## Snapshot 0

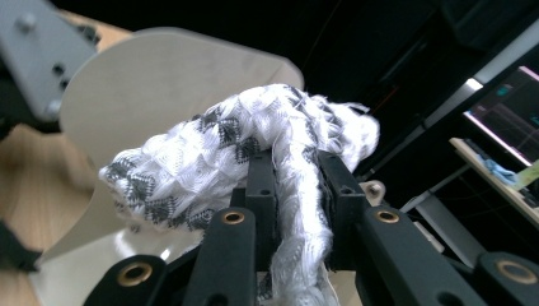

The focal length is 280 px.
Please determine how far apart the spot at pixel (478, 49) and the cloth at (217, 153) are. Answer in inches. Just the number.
79.2

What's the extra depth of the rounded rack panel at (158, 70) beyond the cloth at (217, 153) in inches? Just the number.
1.3

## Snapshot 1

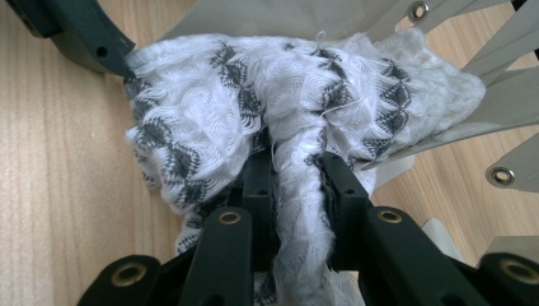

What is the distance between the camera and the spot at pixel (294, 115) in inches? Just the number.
3.2

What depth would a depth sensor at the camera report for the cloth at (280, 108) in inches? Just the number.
3.2

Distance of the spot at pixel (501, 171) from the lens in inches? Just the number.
5.3

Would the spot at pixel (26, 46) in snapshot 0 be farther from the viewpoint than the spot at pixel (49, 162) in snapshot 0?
no

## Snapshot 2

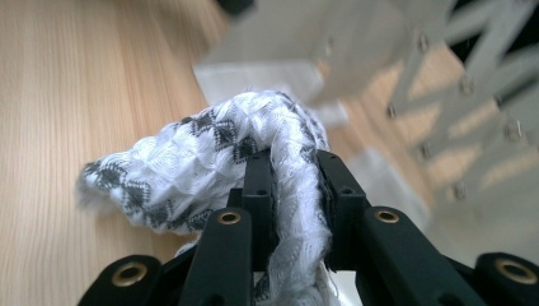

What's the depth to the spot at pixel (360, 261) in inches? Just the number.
2.9

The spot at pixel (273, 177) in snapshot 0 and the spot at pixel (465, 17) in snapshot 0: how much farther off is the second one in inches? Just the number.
58.7

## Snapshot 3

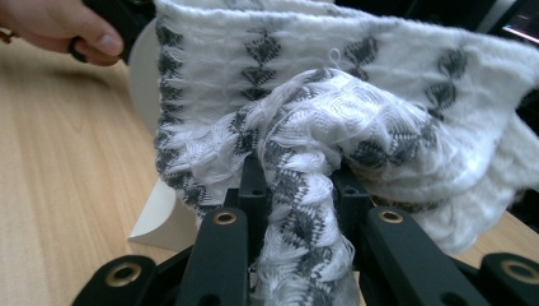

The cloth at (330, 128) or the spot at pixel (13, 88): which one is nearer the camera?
cloth at (330, 128)

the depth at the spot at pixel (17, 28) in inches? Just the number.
10.1

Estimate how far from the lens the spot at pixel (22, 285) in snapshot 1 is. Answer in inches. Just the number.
2.9

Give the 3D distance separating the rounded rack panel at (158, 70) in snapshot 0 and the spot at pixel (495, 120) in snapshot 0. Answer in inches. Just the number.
74.6

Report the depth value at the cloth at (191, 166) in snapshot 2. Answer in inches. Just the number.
4.2

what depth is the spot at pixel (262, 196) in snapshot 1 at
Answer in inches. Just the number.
2.8

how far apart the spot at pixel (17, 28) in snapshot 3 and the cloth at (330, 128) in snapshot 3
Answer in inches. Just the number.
12.8

